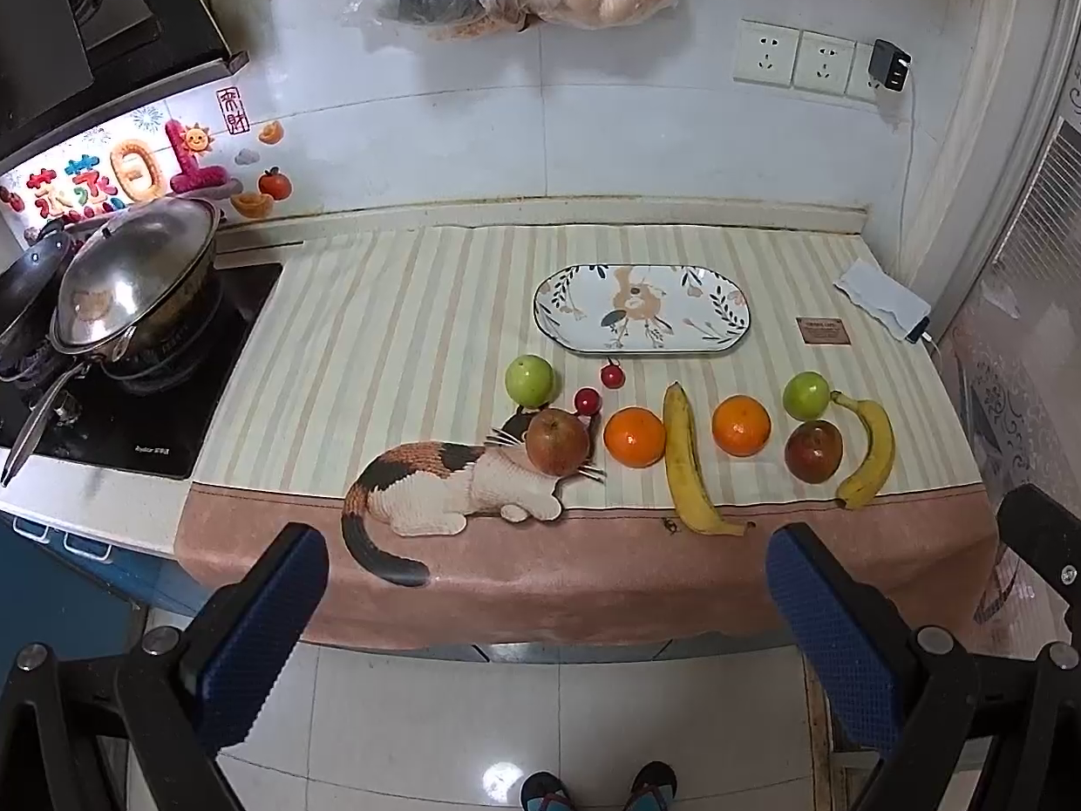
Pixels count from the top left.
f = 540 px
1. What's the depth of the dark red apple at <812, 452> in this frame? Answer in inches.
around 19.8 inches
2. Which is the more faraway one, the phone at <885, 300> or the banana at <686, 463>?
the phone
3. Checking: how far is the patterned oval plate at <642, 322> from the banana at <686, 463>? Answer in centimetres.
around 22.5 centimetres
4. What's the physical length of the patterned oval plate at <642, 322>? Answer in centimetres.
around 28.9 centimetres
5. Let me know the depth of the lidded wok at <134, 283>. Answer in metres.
around 0.549 metres
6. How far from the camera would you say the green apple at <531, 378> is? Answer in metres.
around 0.575 metres
